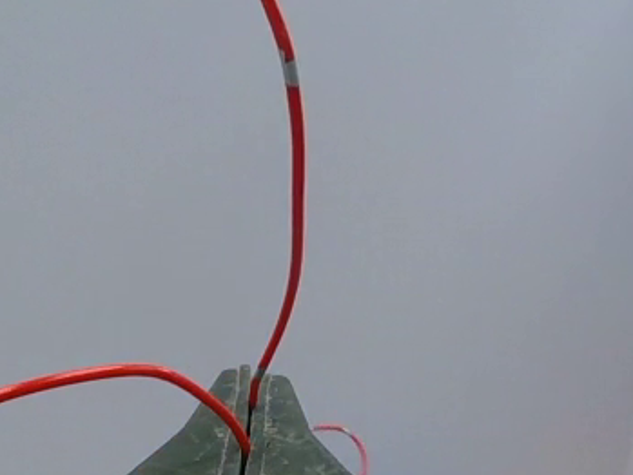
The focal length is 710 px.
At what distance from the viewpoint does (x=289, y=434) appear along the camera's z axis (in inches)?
4.09

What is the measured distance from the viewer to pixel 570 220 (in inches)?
32.08

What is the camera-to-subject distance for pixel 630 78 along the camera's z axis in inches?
31.84

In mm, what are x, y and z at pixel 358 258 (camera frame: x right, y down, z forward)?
(40, 21, 691)

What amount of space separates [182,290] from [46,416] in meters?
0.154

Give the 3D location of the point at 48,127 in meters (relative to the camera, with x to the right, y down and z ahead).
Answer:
(-0.197, -0.080, 0.520)

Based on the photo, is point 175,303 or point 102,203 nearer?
point 102,203

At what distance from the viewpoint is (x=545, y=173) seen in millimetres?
780

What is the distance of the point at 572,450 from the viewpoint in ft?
3.022

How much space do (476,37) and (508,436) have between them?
1.528 feet

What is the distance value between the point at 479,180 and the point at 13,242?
0.453 metres

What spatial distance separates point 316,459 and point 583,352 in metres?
0.861

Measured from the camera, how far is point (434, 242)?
731 millimetres

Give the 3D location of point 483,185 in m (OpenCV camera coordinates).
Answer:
(0.171, -0.052, 0.745)

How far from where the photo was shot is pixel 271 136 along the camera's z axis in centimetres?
61.2

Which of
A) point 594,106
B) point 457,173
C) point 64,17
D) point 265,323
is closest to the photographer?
point 64,17

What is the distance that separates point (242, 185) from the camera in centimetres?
60.8

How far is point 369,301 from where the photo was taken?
2.327ft

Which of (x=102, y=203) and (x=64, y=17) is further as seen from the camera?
(x=102, y=203)

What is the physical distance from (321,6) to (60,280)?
1.026 feet

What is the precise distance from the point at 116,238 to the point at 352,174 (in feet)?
0.744

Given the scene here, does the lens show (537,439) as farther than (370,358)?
Yes

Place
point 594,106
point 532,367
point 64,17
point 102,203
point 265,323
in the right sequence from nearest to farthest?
point 64,17, point 102,203, point 265,323, point 594,106, point 532,367
